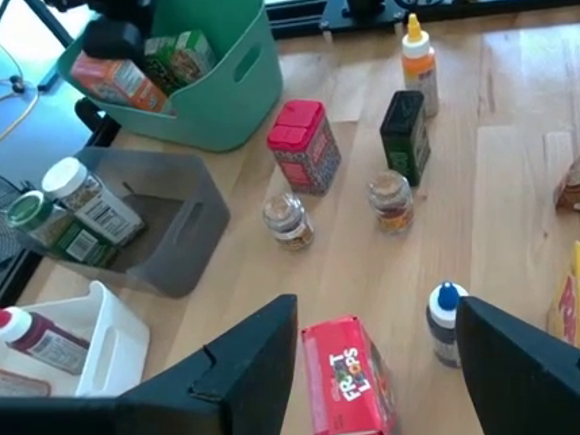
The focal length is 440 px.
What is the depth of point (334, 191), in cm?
49.4
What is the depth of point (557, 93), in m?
0.487
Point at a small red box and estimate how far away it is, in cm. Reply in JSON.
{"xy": [302, 145], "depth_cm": 43.3}
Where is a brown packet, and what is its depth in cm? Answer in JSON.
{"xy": [579, 192], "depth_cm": 38.0}
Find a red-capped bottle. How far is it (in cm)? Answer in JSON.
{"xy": [29, 333], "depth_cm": 38.2}
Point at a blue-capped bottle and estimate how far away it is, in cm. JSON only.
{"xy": [444, 300], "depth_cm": 28.5}
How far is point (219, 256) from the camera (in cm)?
48.6
